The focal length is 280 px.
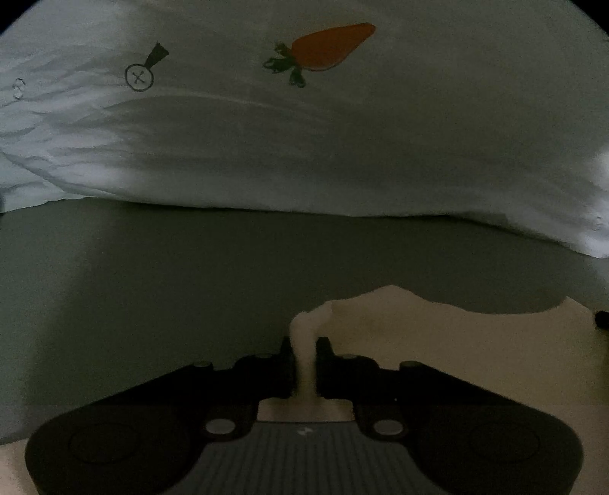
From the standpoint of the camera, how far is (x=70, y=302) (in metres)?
0.201

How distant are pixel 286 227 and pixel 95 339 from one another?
0.210m

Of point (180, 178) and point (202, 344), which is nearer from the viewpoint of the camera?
point (202, 344)

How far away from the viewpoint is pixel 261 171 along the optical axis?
26.7cm

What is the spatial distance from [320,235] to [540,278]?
0.274 m

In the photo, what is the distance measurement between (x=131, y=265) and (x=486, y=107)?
393 millimetres

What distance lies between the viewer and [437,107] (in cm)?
22.2

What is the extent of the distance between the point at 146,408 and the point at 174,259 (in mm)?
209

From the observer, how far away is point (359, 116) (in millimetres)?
232

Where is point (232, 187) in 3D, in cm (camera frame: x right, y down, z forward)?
(-7.9, -8.9, 27.5)

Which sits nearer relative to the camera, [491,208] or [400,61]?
[400,61]

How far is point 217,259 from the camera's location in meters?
0.249

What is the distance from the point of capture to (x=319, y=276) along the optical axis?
0.242 meters

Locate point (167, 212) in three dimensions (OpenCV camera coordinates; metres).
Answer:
(-0.163, -0.071, 0.293)

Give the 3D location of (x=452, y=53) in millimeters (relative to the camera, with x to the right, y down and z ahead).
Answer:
(133, -204, 178)

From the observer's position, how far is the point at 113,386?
0.519 ft

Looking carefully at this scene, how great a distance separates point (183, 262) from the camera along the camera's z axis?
0.799 ft

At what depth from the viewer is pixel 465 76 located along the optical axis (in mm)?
193

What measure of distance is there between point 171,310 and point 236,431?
177 millimetres

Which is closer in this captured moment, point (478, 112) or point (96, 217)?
point (478, 112)

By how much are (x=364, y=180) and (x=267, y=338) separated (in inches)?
7.33
